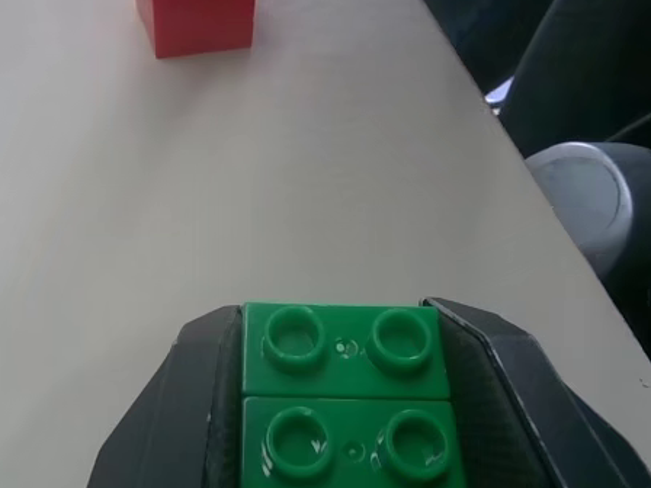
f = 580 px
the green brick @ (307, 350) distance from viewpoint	9 cm.
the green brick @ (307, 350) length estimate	3 cm.
